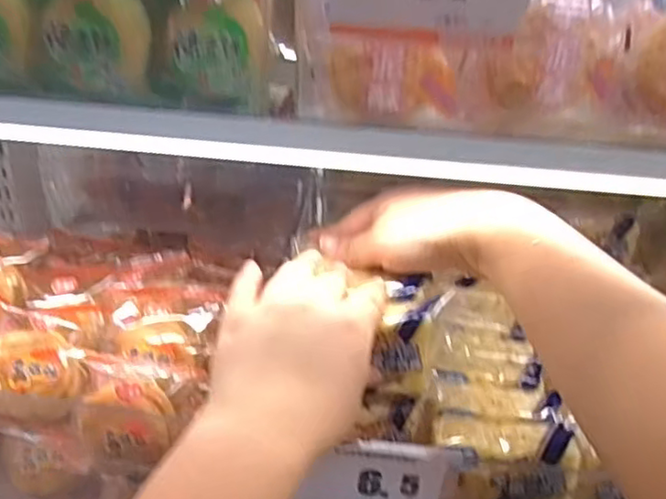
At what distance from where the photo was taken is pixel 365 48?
0.996 feet

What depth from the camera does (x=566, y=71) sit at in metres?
0.308

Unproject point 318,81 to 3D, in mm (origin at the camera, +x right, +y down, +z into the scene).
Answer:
(-8, -79, 316)

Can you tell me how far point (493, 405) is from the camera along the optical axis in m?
0.376

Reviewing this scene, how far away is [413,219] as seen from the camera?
0.370m

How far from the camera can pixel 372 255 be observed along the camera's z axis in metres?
0.386

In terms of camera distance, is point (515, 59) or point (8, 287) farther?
point (8, 287)

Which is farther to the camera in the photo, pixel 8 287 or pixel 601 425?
pixel 8 287

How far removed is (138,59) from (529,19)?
18.0cm

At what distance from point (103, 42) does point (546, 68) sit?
0.203 meters

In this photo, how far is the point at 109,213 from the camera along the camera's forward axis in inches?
32.11

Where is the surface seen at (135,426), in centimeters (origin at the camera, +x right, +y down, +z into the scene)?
(-11.3, 10.0, 34.7)

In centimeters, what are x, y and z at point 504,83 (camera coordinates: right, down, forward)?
(7.7, -7.4, 31.2)

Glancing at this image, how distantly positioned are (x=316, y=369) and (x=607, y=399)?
0.122 metres

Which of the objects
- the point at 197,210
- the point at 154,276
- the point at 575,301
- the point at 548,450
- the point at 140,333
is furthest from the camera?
the point at 197,210

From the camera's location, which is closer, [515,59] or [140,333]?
[515,59]

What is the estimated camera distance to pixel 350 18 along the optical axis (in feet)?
0.975

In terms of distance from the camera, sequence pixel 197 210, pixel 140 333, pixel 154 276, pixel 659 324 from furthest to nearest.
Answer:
pixel 197 210 → pixel 154 276 → pixel 140 333 → pixel 659 324

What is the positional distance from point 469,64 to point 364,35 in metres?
0.050

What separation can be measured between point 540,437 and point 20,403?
11.50 inches

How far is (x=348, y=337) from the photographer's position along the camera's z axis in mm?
297

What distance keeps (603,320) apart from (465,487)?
12.5 centimetres

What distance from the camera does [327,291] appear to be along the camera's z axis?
0.336 m
